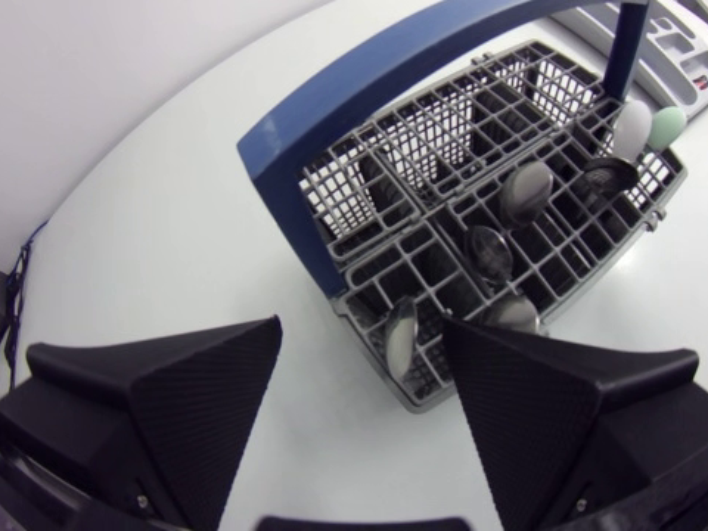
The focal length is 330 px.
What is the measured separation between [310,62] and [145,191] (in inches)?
11.72

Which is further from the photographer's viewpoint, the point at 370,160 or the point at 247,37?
the point at 247,37

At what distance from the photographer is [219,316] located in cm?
30.3

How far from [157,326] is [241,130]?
0.854ft

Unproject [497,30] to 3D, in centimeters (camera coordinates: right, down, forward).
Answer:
(3.7, -6.1, 6.5)

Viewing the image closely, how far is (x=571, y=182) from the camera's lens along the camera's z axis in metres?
0.141

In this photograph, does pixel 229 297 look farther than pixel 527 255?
Yes

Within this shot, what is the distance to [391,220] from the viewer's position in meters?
0.161

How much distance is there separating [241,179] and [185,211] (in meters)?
0.083

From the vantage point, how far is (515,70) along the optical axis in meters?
0.176

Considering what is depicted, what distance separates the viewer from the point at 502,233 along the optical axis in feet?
0.466

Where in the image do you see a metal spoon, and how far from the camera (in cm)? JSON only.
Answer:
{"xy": [400, 342], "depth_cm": 12.0}

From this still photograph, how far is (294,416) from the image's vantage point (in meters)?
0.255

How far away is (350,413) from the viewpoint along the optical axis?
0.807 feet

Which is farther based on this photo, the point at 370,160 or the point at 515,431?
the point at 370,160

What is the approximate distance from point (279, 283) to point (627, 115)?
29.1 centimetres

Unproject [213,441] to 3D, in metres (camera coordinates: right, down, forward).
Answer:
(-0.033, 0.041, 0.065)

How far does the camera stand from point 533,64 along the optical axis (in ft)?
0.559
